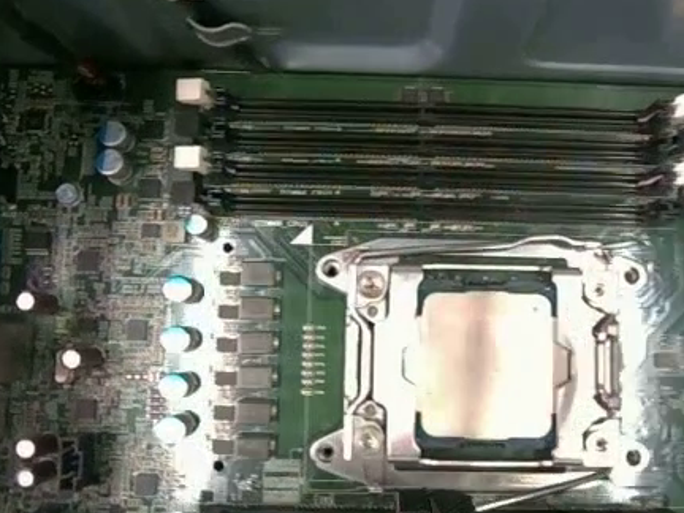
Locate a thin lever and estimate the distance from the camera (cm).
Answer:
(545, 491), 18.3 cm

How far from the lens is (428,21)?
17.5 centimetres

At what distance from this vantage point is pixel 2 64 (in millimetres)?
208

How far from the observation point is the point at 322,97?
7.96 inches

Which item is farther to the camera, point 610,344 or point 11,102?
point 11,102

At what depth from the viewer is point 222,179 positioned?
0.631ft

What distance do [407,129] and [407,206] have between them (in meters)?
0.03

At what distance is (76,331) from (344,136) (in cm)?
10.1

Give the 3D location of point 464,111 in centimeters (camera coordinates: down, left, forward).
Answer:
(-4.6, -3.9, 19.8)

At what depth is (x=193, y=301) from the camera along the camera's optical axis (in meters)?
0.19

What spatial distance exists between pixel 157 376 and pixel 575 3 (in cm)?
15.8

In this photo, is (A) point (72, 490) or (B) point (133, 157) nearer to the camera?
(A) point (72, 490)

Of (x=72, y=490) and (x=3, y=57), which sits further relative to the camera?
(x=3, y=57)

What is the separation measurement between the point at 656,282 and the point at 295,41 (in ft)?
0.44

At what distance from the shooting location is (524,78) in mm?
200

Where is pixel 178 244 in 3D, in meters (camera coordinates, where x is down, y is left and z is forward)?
(-0.004, 0.050, 0.198)

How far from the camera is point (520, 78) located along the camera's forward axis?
0.20 m

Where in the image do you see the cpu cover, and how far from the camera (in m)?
(363, 366), 0.188 m

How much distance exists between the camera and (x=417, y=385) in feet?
0.60
